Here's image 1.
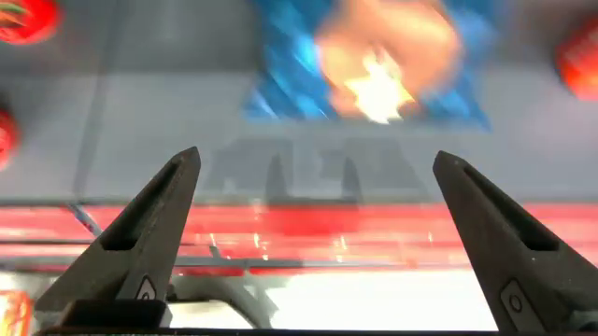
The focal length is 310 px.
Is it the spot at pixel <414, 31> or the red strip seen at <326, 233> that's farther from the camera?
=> The red strip seen at <326, 233>.
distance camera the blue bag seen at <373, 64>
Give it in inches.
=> 9.1 inches.
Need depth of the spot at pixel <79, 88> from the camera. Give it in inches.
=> 11.7 inches.
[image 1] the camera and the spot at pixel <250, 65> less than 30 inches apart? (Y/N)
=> Y.
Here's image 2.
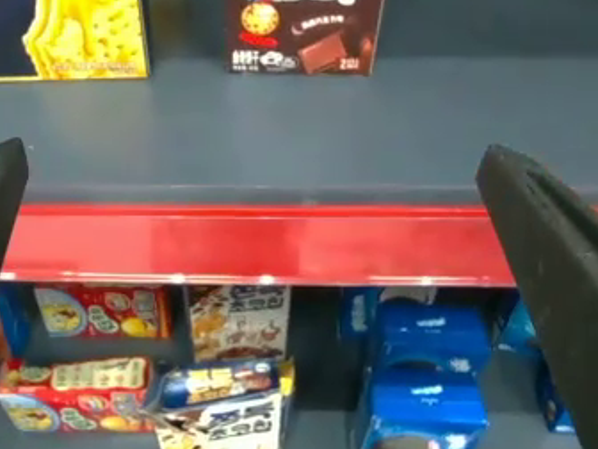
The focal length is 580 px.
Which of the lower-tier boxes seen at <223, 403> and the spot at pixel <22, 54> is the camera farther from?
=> The lower-tier boxes seen at <223, 403>.
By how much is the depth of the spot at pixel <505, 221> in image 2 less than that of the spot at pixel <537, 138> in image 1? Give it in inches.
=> 6.2 inches.
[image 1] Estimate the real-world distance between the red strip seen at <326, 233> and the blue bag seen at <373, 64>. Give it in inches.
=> 6.0 inches.
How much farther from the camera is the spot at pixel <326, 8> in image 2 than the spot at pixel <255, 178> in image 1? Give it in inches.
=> 2.5 inches.
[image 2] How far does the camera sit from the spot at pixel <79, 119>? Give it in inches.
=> 12.3 inches.
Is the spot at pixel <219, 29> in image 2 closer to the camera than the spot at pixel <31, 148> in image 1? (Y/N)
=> N.
